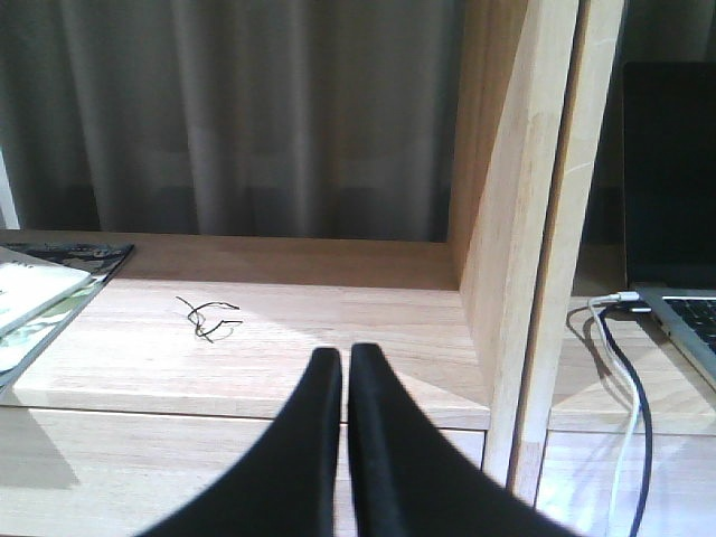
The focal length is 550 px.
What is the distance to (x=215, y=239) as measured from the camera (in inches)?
26.42

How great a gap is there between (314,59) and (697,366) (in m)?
0.486

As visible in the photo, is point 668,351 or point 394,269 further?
point 394,269

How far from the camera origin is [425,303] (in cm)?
51.6

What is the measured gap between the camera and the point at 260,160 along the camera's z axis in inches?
27.80

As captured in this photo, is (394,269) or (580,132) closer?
(580,132)

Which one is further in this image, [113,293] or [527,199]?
[113,293]

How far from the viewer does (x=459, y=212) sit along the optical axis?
57.0 centimetres

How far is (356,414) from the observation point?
94 millimetres

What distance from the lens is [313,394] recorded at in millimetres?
94

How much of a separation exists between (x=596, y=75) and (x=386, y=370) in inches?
10.18

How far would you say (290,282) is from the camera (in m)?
0.557

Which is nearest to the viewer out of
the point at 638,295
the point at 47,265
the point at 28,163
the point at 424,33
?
the point at 638,295

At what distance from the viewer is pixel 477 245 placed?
45.4 centimetres

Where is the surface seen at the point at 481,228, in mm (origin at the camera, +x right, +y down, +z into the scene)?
(109, -13, 438)

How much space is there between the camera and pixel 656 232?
0.540 metres

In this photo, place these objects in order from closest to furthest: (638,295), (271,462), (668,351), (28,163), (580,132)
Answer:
1. (271,462)
2. (580,132)
3. (668,351)
4. (638,295)
5. (28,163)

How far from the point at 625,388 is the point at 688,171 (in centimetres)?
25.4

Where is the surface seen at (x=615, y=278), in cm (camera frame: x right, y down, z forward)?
(28.0, 3.3, 57.5)

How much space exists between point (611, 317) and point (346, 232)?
1.076 feet

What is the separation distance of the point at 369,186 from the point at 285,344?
305 millimetres

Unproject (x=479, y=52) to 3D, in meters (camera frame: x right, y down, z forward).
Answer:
(0.118, -0.168, 0.485)

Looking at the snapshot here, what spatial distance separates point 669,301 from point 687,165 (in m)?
0.139
